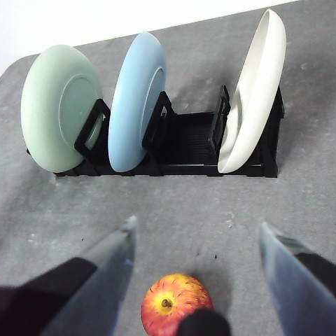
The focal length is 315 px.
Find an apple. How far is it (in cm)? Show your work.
Position in the image: (173, 304)
Opposite edges: (142, 324), (200, 283)
Size in the image = sqrt((200 - 142)**2 + (324 - 283)**2) = 71 px
True size ~ 6.9 cm
Depth = focal length * true size / size in the image = 315 * 6.9 / 71 = 30.6 cm
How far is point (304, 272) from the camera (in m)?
0.089
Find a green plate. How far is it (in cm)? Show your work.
Position in the image: (57, 105)
Opposite edges: (40, 166), (75, 49)
Size in the image = sqrt((75 - 40)**2 + (166 - 49)**2) = 122 px
True size ~ 17.9 cm
Depth = focal length * true size / size in the image = 315 * 17.9 / 122 = 46.2 cm
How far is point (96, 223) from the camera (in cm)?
48.5
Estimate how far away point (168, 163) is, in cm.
47.8
